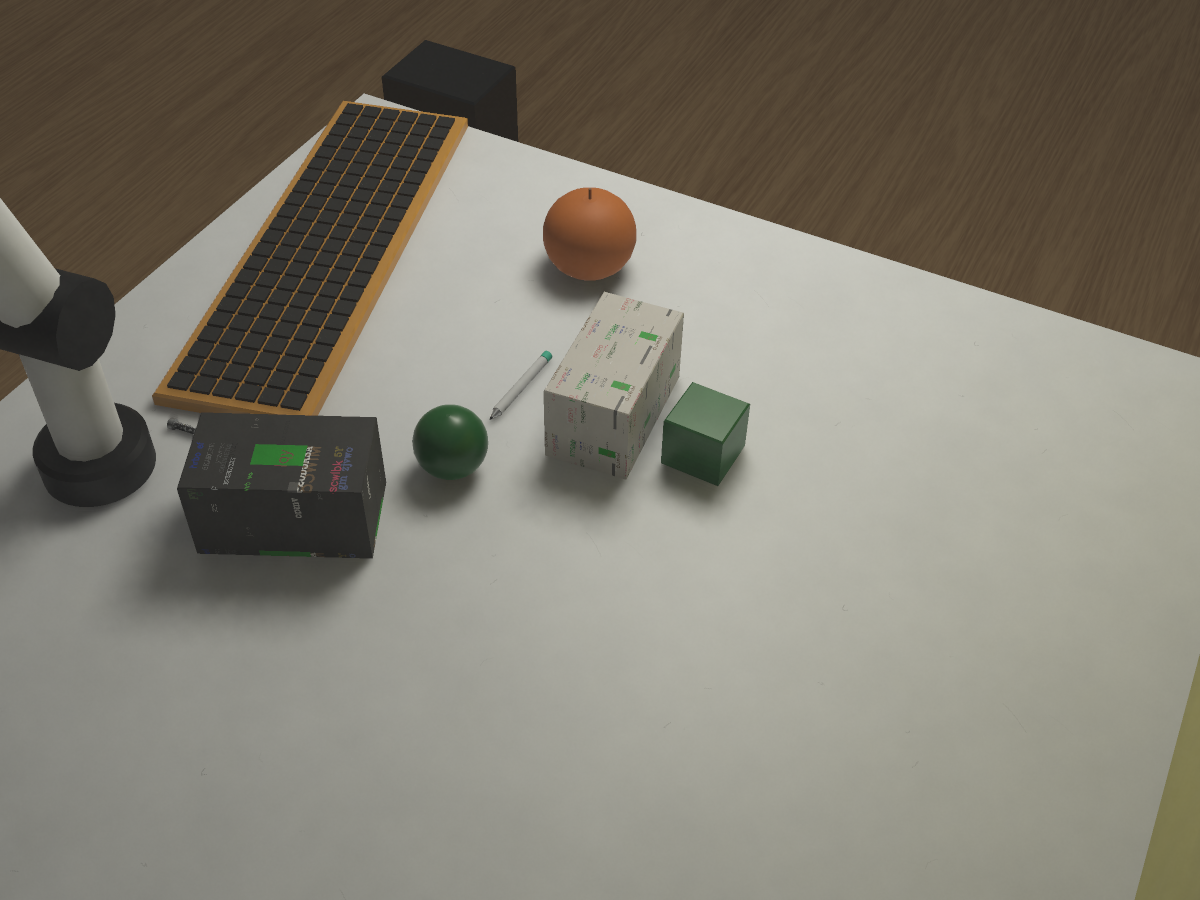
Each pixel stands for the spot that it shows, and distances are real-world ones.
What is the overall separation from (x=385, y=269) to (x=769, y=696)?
52.0 centimetres

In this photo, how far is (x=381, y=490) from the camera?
101.6cm

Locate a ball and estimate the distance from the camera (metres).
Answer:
[450,442], 1.000 metres

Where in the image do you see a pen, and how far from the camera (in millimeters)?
[521, 384], 1102 millimeters

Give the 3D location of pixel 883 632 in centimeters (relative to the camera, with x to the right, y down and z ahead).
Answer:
(19.6, 12.6, 94.8)

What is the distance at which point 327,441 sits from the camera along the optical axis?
96.8 cm

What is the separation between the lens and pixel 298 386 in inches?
42.66

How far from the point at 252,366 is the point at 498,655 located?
34.2cm

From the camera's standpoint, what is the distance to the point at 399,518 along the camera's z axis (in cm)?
101.3

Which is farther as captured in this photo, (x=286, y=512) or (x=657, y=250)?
(x=657, y=250)

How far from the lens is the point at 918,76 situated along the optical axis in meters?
3.072

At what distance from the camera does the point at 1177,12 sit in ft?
10.772

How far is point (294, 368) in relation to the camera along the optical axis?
1098 mm

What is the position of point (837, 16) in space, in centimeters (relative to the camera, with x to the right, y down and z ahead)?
(56.3, -102.8, 325.0)

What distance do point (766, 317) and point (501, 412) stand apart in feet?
0.828

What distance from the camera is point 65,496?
3.301 ft

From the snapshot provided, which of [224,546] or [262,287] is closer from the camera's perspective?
[224,546]

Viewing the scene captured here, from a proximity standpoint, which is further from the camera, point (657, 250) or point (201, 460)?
point (657, 250)

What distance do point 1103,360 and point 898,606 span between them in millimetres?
331
